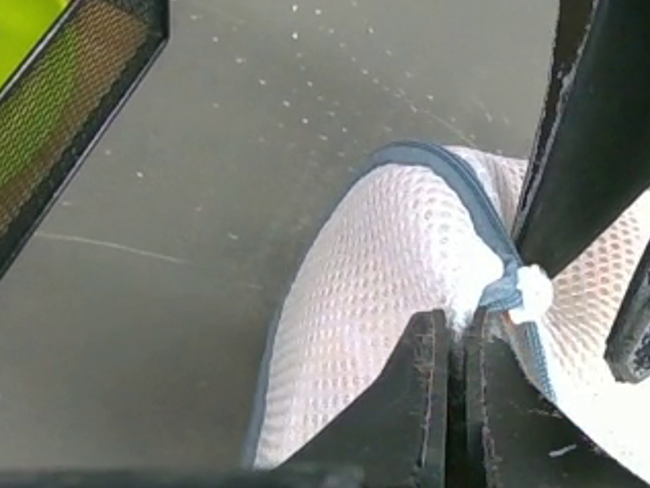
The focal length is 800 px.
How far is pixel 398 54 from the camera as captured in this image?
0.40 meters

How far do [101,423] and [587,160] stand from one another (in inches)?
9.38

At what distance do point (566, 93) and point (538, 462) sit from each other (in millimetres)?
91

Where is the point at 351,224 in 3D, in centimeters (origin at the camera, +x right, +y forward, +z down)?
(0.7, 19.3, -0.5)

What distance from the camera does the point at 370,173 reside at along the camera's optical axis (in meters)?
0.20

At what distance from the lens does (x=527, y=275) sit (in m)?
0.15

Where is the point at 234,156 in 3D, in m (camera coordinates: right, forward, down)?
(-0.039, 0.373, -0.040)

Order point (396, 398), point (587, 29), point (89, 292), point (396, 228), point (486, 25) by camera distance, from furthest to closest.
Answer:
point (486, 25), point (89, 292), point (396, 228), point (587, 29), point (396, 398)

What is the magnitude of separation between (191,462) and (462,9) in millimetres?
259

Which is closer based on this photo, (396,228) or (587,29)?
(587,29)

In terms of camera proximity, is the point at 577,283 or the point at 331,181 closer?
the point at 577,283

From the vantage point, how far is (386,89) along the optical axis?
0.40 m

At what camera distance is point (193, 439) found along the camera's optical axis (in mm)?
333

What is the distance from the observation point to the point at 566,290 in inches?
7.22

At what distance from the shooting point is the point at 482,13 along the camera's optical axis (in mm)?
418

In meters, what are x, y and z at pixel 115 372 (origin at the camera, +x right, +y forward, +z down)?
(-0.082, 0.338, 0.051)

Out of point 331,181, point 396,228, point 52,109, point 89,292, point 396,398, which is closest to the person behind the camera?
point 396,398

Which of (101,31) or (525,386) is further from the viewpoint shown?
(101,31)

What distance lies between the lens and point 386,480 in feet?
0.25

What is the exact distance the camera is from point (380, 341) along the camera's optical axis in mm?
162

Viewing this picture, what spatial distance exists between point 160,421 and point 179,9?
191 mm

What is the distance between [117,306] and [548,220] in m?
0.23

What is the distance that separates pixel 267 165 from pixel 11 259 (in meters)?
0.11
